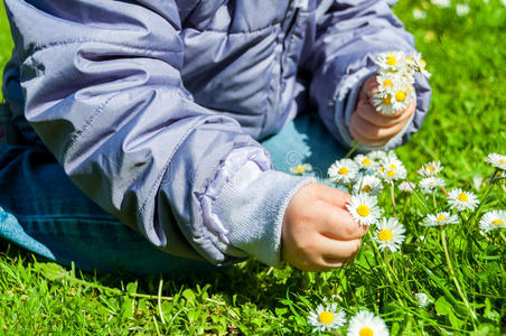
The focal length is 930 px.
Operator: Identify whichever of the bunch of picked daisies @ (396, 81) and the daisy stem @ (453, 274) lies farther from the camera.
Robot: bunch of picked daisies
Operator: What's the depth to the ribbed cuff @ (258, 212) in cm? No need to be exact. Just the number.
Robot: 66
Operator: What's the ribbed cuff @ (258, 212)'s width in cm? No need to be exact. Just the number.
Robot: 6
